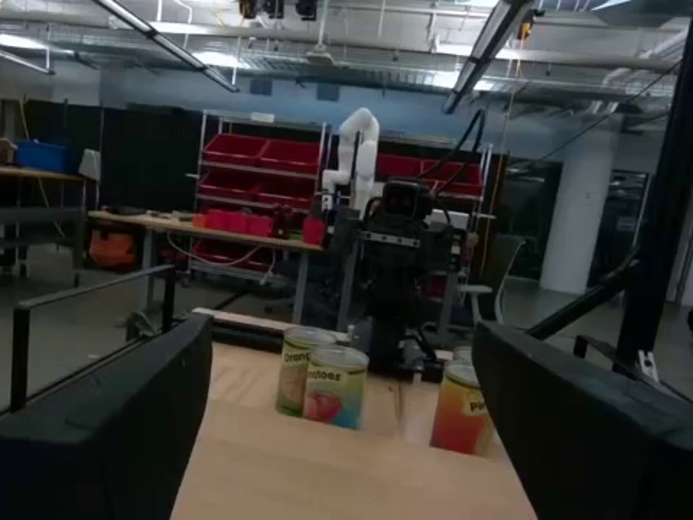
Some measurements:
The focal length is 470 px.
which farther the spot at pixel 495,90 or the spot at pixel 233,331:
The spot at pixel 495,90.
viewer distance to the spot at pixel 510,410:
0.09 m.
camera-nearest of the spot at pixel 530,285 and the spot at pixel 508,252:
The spot at pixel 508,252.
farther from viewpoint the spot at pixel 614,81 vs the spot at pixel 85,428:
The spot at pixel 614,81.
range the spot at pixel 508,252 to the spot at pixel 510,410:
3.45 m.
